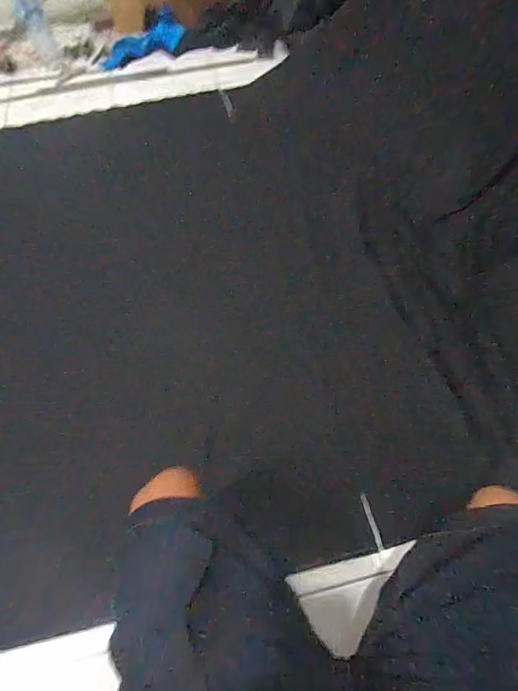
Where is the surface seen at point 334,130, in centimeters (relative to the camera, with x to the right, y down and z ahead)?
(25.1, -72.4, 121.8)

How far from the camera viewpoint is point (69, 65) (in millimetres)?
1423

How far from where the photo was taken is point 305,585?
0.675 m

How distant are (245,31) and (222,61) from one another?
139 mm

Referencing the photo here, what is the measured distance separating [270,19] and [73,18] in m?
0.845

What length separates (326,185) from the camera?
1.309 m

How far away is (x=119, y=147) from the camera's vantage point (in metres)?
1.351

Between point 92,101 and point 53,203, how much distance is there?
38.8 cm

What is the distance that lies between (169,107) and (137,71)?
250 mm

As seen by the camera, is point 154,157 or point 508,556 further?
point 154,157

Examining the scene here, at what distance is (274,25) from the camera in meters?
1.345

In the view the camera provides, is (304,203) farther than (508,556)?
Yes

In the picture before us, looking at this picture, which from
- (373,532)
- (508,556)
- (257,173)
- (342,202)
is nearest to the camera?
(508,556)

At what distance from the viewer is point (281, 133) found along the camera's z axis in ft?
4.222

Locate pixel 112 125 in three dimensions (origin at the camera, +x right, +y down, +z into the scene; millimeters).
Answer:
(-540, -809, 1315)

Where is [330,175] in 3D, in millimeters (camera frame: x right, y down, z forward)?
(249, -604, 1288)

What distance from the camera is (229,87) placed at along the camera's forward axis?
52.95 inches

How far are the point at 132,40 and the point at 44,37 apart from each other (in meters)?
0.332

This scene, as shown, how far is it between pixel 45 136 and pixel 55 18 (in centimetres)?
63.6

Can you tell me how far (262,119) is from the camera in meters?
1.295

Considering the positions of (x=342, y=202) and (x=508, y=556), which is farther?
(x=342, y=202)

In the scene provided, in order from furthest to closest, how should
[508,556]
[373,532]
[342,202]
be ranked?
1. [342,202]
2. [373,532]
3. [508,556]

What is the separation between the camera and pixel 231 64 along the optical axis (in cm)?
138.4
